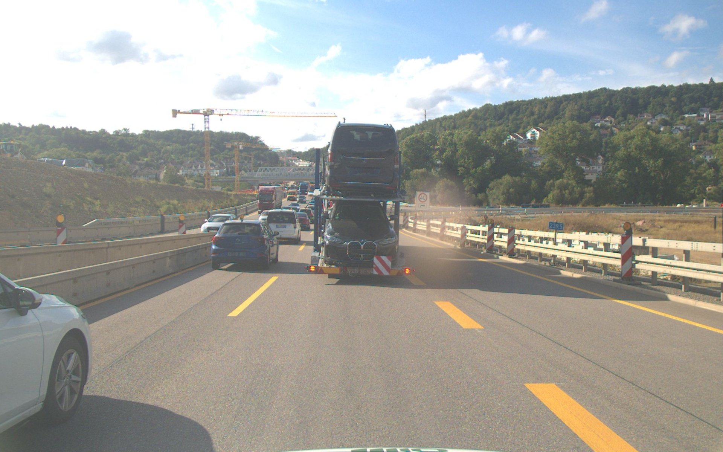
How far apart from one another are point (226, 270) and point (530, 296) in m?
9.07

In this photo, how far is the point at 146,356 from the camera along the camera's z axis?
6.85 metres

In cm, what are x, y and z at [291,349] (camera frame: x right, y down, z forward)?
(-91, 145, 727)

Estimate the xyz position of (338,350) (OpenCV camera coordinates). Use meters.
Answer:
(-0.34, 1.44, 7.17)

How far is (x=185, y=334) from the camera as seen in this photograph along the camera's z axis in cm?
812

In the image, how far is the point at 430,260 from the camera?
22.7m

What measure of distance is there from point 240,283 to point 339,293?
10.4ft

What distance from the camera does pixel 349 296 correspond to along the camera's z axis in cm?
1229

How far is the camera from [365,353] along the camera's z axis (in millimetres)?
7110

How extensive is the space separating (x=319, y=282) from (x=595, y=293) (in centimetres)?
642

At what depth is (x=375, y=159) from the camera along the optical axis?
49.2 ft

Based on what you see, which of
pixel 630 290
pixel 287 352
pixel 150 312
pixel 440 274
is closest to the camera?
pixel 287 352

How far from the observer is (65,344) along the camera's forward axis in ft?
14.4

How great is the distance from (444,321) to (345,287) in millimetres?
4691

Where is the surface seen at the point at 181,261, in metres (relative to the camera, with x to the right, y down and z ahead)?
(-5.33, 1.06, 17.41)

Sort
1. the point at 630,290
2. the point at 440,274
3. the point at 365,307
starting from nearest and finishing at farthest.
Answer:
1. the point at 365,307
2. the point at 630,290
3. the point at 440,274

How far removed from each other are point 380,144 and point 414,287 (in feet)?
11.4

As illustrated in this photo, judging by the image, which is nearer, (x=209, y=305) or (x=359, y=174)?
(x=209, y=305)

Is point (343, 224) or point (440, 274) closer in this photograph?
point (343, 224)

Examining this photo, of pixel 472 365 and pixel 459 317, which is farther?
pixel 459 317

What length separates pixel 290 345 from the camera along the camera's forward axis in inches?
294

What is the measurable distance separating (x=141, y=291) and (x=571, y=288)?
31.8 ft

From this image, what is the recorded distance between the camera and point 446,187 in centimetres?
5301
